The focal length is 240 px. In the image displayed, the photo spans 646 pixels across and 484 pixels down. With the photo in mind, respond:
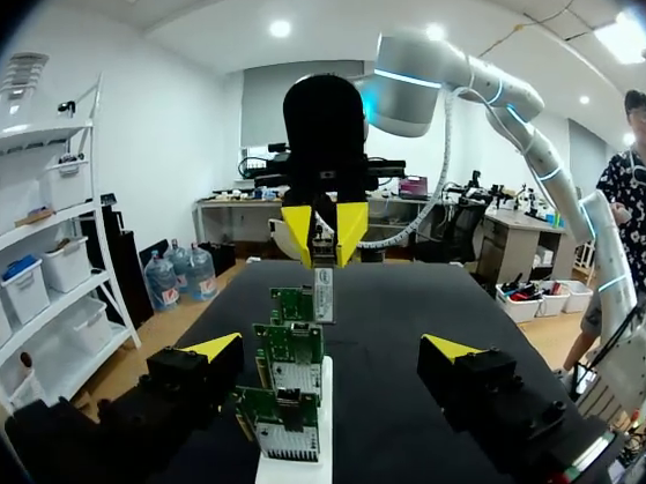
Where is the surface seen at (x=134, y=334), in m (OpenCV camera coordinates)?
(-1.263, 0.600, 1.171)

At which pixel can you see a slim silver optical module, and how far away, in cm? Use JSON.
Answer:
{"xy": [324, 292], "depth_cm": 14.8}

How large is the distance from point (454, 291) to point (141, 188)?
241.9 cm

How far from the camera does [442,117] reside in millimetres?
2564

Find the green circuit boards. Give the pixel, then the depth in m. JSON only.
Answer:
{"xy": [292, 370], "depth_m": 0.222}

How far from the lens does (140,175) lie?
1707mm

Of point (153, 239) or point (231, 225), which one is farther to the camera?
point (231, 225)

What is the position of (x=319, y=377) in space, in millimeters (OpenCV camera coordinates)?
(-4, 140, 225)

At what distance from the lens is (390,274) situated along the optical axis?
65.6 cm

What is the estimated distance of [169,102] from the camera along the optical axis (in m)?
1.845

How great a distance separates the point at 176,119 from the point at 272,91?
137.8 centimetres

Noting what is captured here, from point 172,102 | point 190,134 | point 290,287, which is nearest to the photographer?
point 290,287

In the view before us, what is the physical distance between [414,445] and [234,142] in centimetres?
356.8

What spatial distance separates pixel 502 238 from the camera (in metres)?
1.575

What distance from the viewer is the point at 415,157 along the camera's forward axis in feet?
9.184

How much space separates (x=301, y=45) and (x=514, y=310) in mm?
3299

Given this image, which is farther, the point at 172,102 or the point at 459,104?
the point at 459,104

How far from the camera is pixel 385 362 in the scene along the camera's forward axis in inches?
13.64

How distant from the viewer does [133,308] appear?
1371 mm
